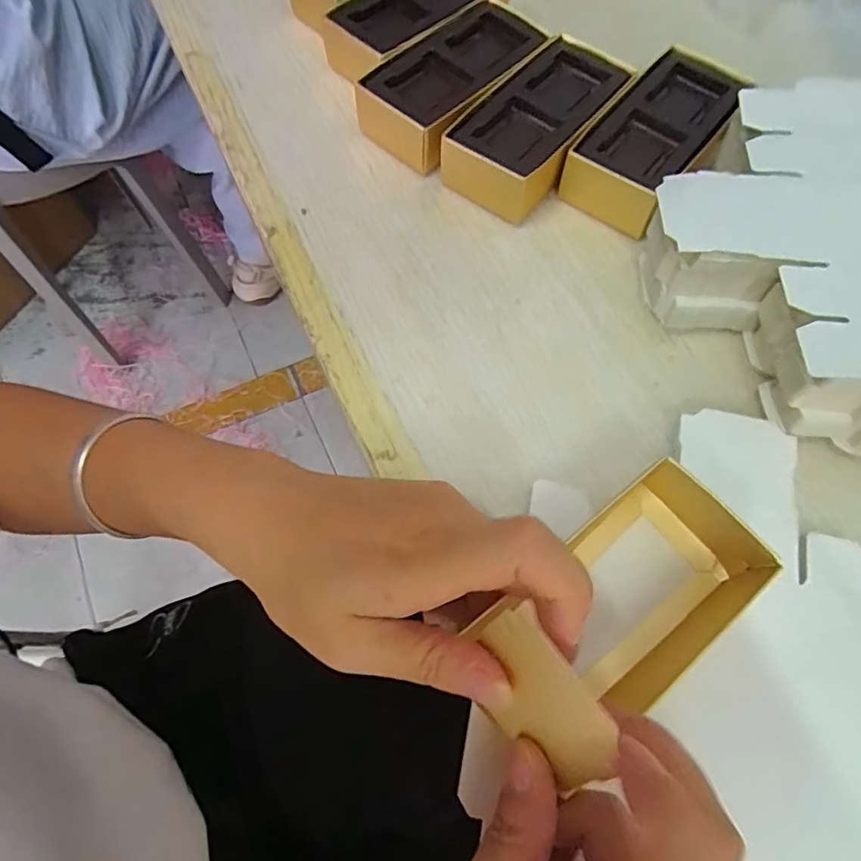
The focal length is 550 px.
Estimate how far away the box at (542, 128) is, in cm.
31.7
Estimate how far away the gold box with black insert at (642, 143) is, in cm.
31.4
